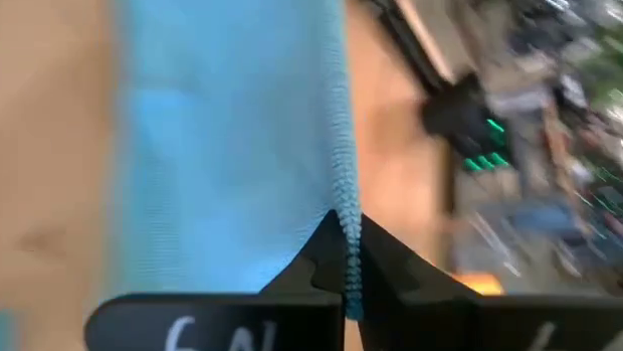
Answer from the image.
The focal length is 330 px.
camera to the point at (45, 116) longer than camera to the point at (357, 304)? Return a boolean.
true
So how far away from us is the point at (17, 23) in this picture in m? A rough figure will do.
approximately 0.18m
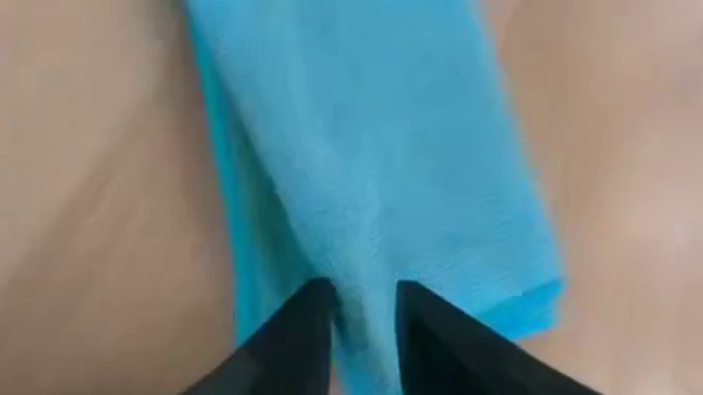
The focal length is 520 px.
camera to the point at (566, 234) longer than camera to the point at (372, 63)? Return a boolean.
true
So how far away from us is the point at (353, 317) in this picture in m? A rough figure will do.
approximately 0.13m
